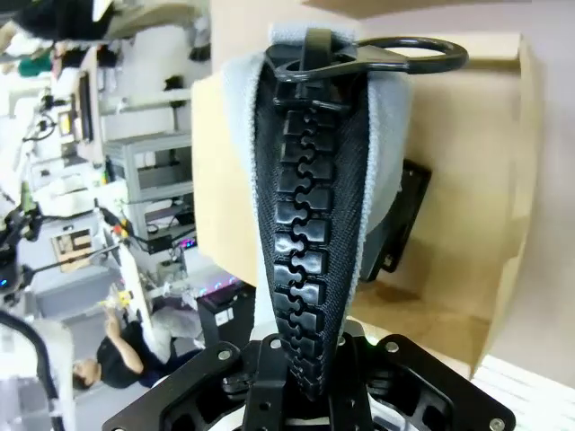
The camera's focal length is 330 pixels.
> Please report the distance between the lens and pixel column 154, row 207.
1.767 metres.
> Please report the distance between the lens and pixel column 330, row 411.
0.079 metres.
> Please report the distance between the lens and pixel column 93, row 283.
4.464 metres.
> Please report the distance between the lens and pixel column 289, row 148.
0.079 metres.
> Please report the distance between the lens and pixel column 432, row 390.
0.080 metres.
